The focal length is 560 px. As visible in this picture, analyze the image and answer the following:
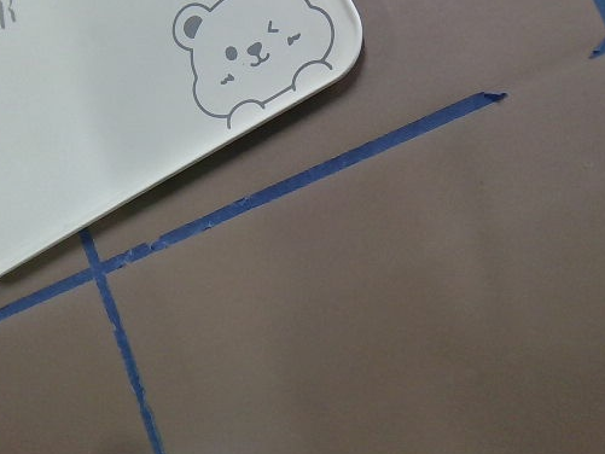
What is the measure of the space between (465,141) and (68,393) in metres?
0.35

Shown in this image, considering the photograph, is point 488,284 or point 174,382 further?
point 174,382

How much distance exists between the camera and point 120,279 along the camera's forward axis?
1.414ft

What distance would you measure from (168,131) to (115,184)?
5.9 centimetres

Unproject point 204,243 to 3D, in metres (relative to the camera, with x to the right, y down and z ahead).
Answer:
(-0.072, 0.012, 0.411)

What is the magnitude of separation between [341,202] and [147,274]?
158 mm

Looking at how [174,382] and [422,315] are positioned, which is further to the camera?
[174,382]

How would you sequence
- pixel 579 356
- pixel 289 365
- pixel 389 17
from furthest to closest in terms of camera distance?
pixel 289 365 > pixel 389 17 > pixel 579 356

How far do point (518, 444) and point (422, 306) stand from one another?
104mm

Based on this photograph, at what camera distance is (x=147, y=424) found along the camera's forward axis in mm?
427

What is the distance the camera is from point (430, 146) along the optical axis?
36.5 cm

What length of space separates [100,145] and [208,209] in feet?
0.34

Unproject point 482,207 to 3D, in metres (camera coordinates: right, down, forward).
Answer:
(0.116, -0.013, 0.357)

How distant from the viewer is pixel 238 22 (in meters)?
0.40

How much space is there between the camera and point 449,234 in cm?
36.3

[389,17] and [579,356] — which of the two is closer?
[579,356]

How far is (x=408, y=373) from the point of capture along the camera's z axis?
373 millimetres

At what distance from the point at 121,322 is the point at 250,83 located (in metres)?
0.20

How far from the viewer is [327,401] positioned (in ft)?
1.27

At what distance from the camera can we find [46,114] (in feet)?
1.46

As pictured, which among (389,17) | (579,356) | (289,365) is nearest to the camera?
(579,356)

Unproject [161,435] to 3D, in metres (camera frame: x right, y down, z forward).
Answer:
(-0.105, 0.155, 0.424)

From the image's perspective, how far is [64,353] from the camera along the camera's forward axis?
44.6 cm
